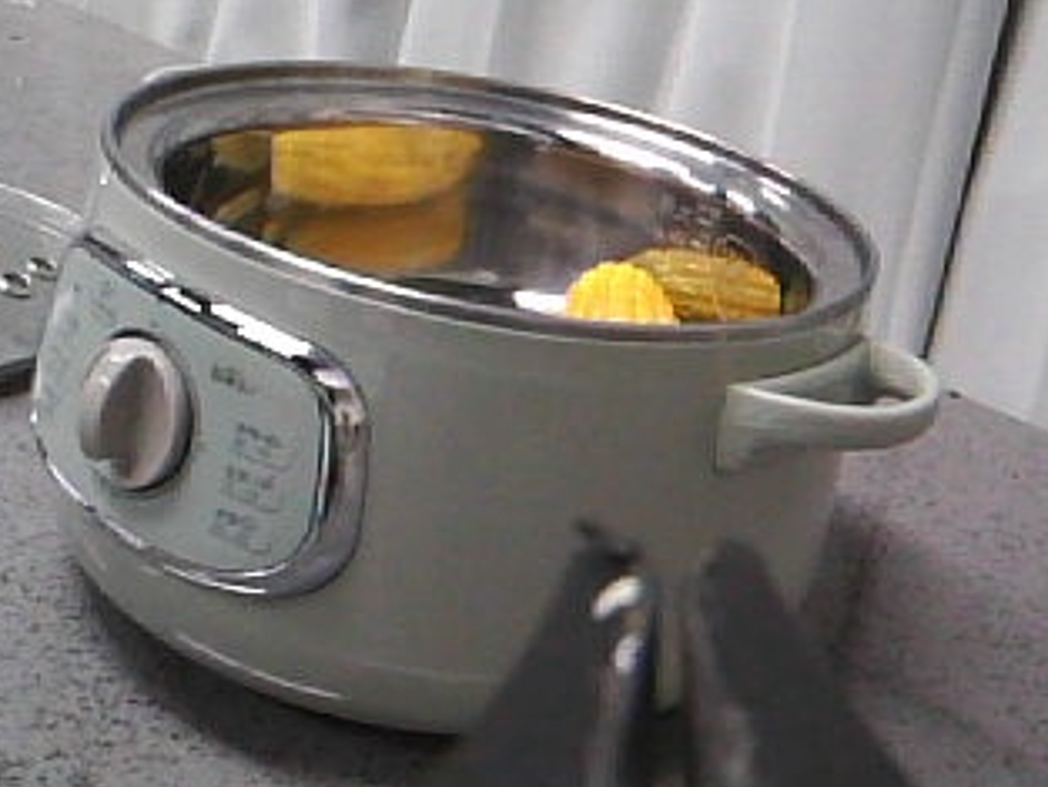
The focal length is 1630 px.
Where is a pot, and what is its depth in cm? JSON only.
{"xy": [443, 406], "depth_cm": 40.6}
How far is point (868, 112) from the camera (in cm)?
80.0
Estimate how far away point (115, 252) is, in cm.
43.6
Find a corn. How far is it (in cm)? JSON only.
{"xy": [674, 282], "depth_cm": 58.1}
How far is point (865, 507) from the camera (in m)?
0.651
